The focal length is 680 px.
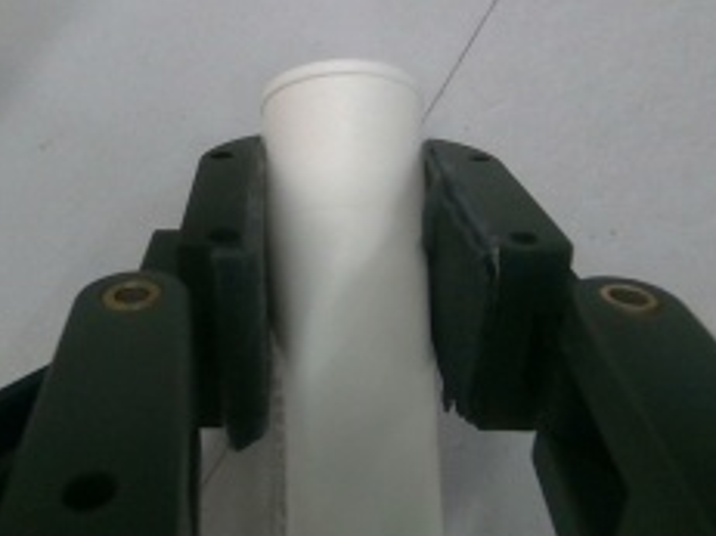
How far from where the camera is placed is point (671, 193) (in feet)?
0.392

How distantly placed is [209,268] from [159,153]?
0.141 ft

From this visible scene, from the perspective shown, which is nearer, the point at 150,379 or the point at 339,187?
the point at 150,379

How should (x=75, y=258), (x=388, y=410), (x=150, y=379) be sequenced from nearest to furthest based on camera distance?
(x=150, y=379) → (x=388, y=410) → (x=75, y=258)

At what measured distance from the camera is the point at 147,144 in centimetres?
11.2

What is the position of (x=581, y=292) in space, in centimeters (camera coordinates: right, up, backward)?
(2.5, -0.3, -7.9)

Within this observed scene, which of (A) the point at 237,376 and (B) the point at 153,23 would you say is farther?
(B) the point at 153,23

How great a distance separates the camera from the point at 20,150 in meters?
0.109

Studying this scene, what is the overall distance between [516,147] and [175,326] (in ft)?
0.238

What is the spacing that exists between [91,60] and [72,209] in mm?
28

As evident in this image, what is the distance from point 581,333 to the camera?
74 millimetres

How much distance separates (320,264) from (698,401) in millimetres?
45

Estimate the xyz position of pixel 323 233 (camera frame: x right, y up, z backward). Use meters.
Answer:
(-0.005, 0.005, -0.088)

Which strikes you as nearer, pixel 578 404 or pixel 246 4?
pixel 578 404

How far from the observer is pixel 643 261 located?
11.6 cm

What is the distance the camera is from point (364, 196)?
90 millimetres

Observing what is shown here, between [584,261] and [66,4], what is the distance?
10.1 centimetres

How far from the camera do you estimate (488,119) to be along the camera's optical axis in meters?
0.119

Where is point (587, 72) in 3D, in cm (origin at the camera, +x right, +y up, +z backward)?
(4.1, 3.5, -12.4)

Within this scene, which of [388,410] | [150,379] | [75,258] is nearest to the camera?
[150,379]

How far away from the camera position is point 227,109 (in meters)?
0.115

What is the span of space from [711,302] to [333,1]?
8.3 centimetres

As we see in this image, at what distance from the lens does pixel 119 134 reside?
0.112 meters
